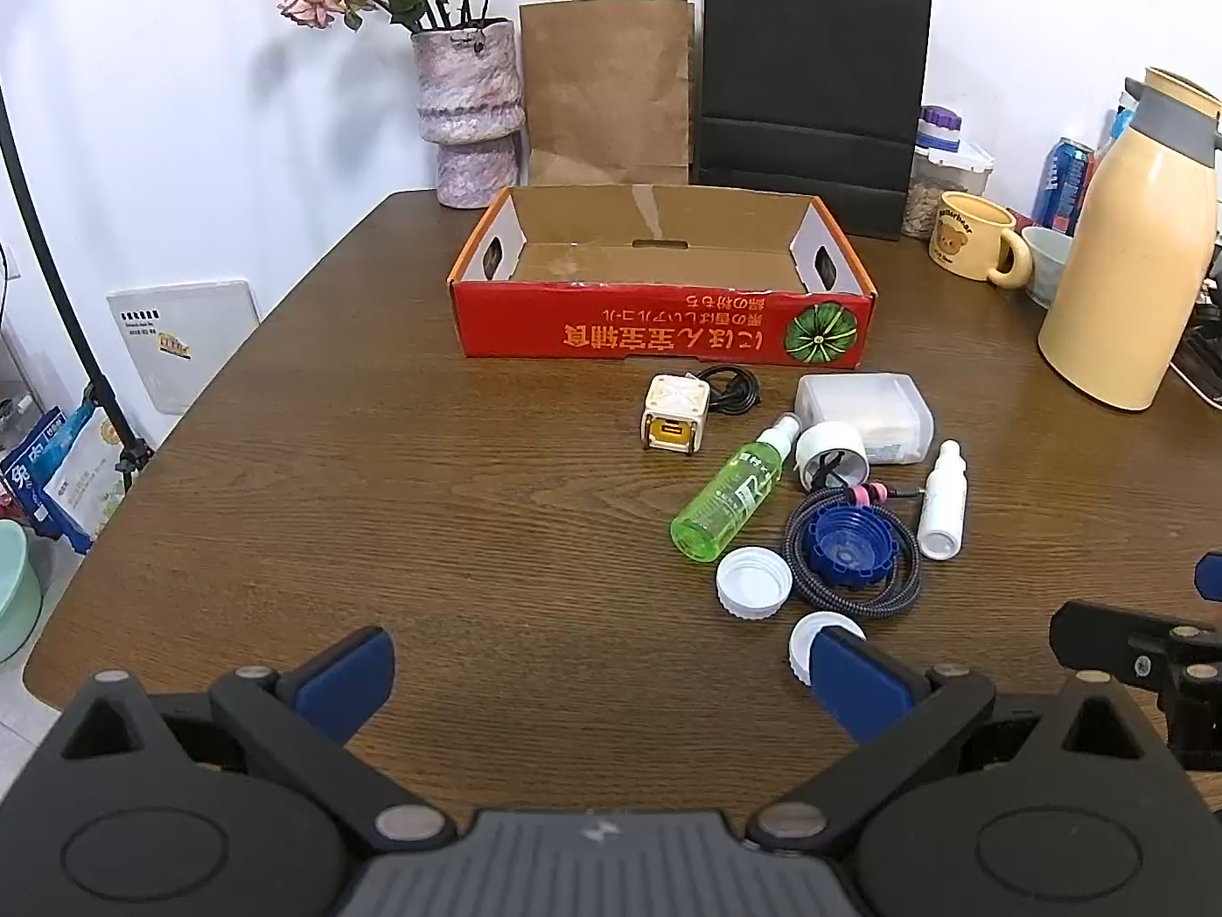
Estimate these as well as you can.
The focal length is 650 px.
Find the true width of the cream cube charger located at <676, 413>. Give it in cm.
4.1cm

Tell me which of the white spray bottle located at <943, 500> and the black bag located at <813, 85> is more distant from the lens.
The black bag

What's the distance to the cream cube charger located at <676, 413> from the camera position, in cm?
41.7cm

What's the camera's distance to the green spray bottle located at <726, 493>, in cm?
36.7cm

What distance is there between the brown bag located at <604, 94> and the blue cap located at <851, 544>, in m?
0.620m

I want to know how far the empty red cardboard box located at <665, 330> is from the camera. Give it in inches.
19.4in

